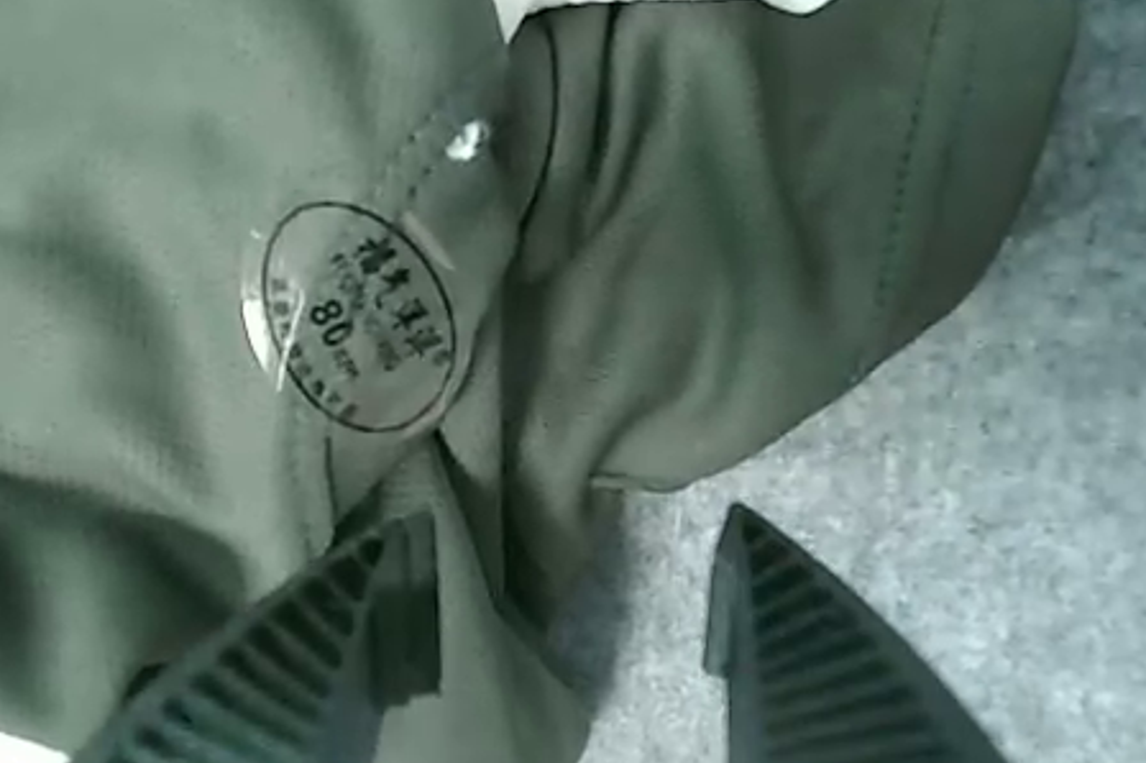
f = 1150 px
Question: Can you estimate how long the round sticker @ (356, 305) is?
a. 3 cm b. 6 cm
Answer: a

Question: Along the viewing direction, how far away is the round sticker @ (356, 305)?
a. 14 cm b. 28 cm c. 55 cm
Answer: a

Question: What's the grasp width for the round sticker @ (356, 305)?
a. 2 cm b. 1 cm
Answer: a

